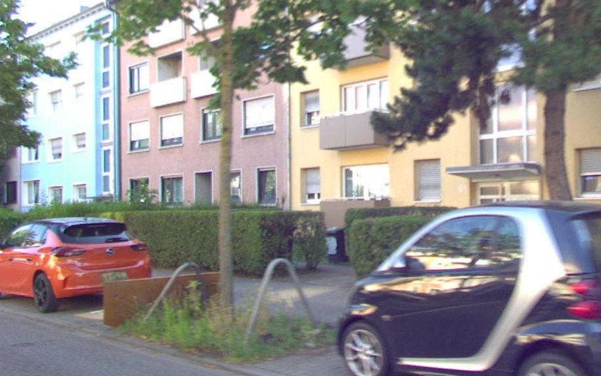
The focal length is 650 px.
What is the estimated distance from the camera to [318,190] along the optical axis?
23.8m

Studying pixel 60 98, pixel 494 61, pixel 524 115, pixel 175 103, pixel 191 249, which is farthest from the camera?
pixel 60 98

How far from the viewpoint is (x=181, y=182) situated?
3131 cm

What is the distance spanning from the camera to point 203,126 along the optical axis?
96.5ft

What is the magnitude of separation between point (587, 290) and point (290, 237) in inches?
412

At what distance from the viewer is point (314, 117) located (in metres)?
24.0

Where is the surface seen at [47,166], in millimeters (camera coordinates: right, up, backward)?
(-14930, 1245, -41171)

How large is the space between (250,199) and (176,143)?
22.2 feet

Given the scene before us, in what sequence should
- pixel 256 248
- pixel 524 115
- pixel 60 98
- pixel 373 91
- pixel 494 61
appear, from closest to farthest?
pixel 494 61 < pixel 256 248 < pixel 524 115 < pixel 373 91 < pixel 60 98

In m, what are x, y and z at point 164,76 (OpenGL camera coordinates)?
(-6.44, 5.19, -32.48)

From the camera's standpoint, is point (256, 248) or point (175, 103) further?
point (175, 103)

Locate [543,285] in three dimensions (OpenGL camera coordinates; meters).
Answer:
(1.66, -0.65, -4.29)

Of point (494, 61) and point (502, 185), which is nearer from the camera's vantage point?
point (494, 61)

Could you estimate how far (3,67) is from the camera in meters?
18.3

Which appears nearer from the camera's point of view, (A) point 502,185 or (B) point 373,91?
(A) point 502,185

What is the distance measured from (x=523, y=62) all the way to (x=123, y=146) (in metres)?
27.9

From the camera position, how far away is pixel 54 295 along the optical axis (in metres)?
10.4

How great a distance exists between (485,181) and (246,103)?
1199cm

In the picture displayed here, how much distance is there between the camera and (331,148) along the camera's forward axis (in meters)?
21.7

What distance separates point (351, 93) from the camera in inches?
881

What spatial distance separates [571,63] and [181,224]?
10.0m

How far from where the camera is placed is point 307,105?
79.7 ft

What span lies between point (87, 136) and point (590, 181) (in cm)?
2853
